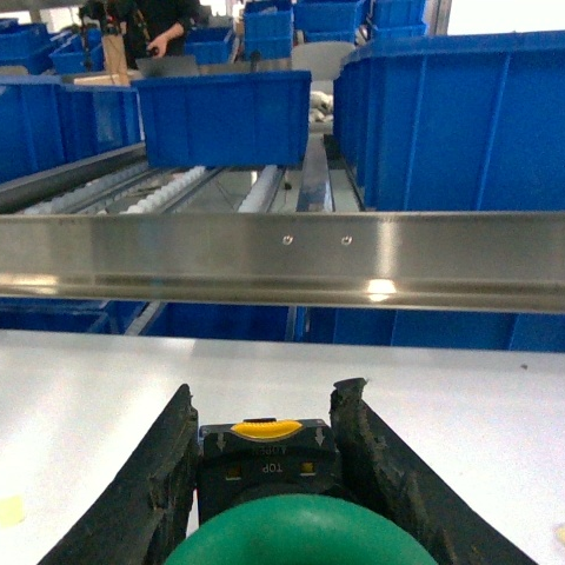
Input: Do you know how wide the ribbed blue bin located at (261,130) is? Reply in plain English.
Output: Looks like 162 millimeters.
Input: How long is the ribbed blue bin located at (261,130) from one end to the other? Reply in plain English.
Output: 317 millimeters end to end.
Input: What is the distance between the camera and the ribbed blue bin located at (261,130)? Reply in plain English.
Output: I'd say 896 millimeters.
